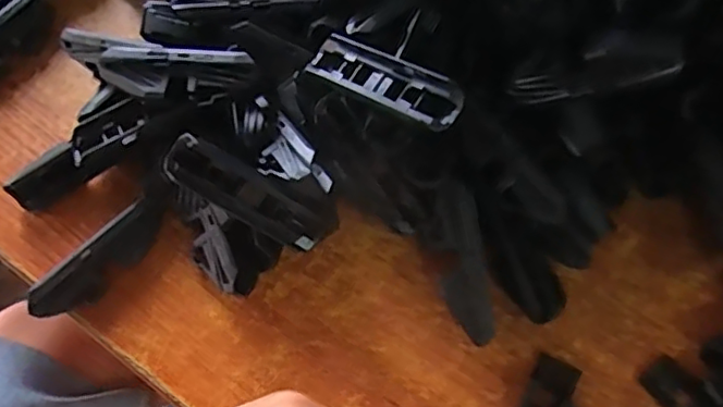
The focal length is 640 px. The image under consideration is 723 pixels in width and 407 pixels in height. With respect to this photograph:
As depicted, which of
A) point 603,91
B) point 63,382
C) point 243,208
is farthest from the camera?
point 63,382

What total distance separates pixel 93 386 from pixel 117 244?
0.376 ft

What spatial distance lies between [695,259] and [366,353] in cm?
15.9

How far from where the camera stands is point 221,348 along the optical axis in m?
0.29

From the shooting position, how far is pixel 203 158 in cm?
27.0

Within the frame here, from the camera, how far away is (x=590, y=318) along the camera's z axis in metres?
0.29

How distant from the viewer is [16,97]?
0.35m

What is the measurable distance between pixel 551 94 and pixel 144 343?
21.3 centimetres

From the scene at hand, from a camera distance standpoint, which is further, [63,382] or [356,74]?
[63,382]

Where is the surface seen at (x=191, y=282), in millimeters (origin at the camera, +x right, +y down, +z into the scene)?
(-81, 37, 305)

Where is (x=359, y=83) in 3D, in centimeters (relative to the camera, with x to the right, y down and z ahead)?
(-0.1, -5.0, 26.8)

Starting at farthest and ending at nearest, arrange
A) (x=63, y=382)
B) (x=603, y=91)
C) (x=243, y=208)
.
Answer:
(x=63, y=382), (x=243, y=208), (x=603, y=91)

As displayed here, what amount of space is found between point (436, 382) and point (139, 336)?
0.446ft

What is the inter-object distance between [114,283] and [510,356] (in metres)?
0.19

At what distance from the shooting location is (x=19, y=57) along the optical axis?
34.8 centimetres

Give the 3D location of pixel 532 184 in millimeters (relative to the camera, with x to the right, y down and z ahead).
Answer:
(75, -8, 280)

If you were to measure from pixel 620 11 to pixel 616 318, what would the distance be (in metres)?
0.14

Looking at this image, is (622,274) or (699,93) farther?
(622,274)

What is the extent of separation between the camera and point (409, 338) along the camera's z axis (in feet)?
0.96

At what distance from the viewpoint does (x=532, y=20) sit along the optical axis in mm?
267

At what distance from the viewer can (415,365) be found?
288mm

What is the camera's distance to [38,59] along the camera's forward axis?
354 mm
